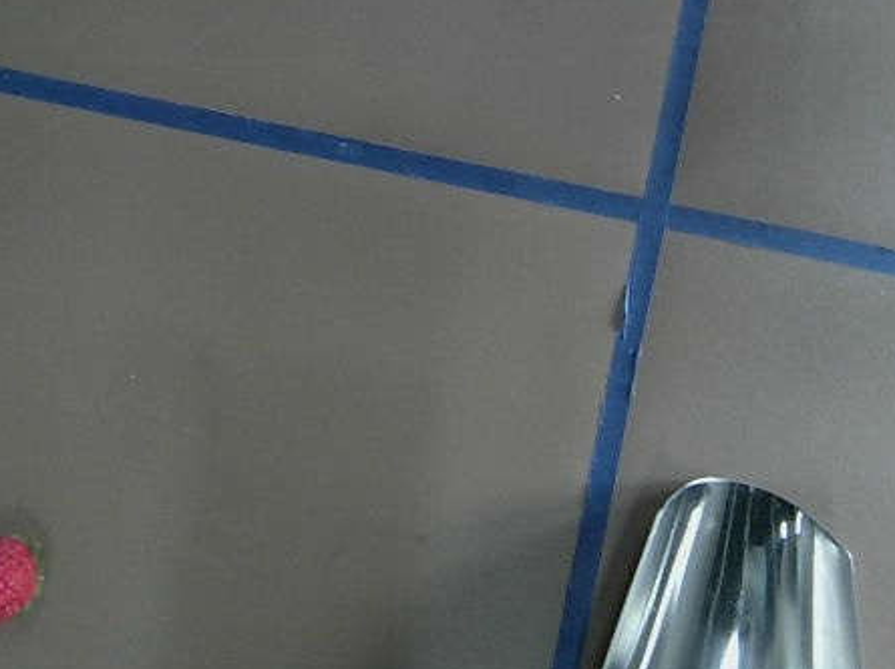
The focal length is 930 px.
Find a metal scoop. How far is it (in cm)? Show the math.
Location: (737, 621)
Edge pixels: (628, 595), (853, 595)
Size in the image = 853 - 628 = 225 px
True size ≈ 8.3 cm
Depth = focal length * true size / size in the image = 930 * 8.3 / 225 = 34.3 cm
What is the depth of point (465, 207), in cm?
35.9
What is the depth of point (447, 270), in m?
0.357
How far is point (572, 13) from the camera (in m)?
0.364
